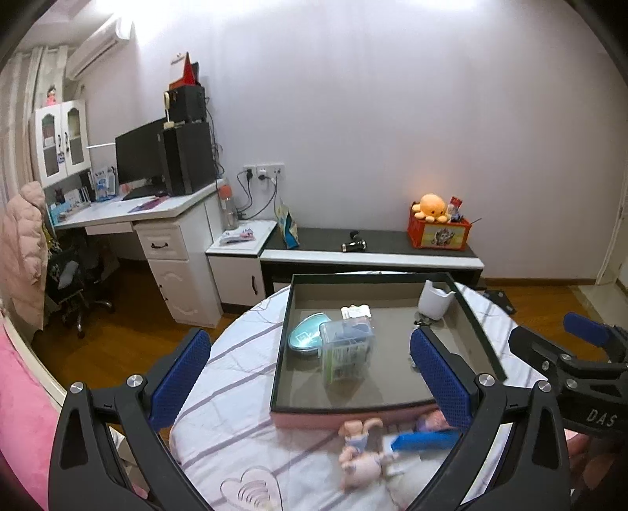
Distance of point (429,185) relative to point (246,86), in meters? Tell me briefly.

Around 1.19 m, point to point.

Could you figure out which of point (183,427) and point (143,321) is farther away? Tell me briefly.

Farther: point (143,321)

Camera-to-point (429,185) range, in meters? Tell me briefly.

About 1.24 m from the camera.

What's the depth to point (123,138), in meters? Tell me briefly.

That's 1.11 m.

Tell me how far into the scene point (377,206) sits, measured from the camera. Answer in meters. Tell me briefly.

Approximately 1.35 m.

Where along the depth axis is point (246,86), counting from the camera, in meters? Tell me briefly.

1.08 m or so.

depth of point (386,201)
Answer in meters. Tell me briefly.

Around 1.32 m.

